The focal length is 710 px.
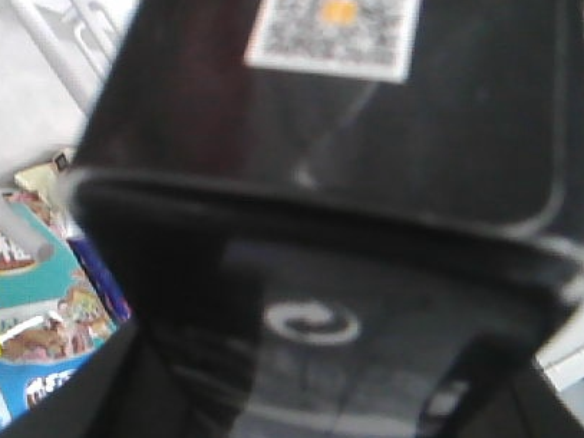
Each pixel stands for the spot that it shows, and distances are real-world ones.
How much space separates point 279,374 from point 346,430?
0.02m

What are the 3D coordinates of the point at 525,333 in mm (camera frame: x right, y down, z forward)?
(20, 10, 62)

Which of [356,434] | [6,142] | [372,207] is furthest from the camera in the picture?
[6,142]

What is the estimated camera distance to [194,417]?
91 mm

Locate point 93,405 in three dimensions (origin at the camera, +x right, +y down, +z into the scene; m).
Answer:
(-0.022, 0.021, 0.083)

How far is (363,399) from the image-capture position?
0.08 metres

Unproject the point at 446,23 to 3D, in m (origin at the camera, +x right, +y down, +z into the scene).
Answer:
(0.013, -0.017, 0.059)

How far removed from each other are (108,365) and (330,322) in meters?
0.04

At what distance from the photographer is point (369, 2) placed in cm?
6.0

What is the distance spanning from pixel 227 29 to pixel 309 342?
30 millimetres

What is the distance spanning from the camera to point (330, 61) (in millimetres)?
58

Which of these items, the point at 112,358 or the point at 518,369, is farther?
the point at 112,358

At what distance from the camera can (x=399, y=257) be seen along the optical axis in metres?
0.06

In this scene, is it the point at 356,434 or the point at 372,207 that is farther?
the point at 356,434

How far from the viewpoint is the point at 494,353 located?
0.214ft

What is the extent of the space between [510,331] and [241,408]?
37mm

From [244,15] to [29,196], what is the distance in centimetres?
71.0

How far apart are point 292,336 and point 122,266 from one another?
0.02 m

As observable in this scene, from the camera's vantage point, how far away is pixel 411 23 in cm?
5.9

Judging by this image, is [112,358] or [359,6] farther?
[112,358]

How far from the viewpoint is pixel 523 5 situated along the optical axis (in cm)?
5.9

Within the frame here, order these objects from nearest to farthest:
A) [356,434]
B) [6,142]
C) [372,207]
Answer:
[372,207] → [356,434] → [6,142]

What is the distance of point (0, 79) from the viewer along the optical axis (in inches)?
23.90
